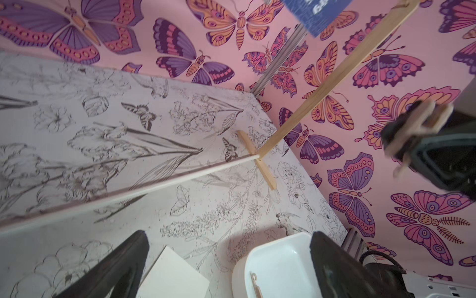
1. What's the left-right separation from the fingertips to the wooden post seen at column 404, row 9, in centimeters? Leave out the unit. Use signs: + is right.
+29.3
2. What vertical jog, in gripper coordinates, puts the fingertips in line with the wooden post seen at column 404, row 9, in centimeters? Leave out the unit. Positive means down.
-15.2
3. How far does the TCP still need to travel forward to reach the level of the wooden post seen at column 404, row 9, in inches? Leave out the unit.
11.2
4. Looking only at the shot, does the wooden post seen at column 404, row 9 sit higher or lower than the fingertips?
higher
